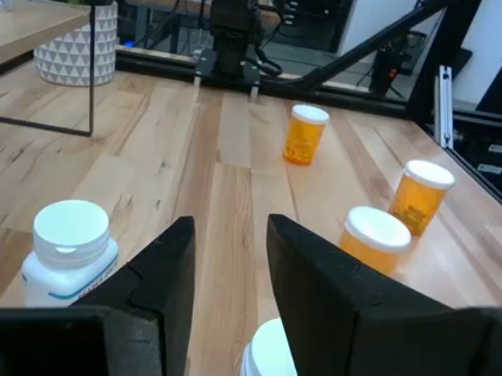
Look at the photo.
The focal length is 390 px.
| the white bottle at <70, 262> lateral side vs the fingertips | Left. |
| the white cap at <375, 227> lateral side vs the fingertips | Right. |
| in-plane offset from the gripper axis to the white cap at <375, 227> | Right 12 centimeters / down 8 centimeters. |
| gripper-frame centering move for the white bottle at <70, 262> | Left 7 centimeters / down 6 centimeters. |
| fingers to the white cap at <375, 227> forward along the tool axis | 14 centimeters. |
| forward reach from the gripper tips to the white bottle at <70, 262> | 7 centimeters. |
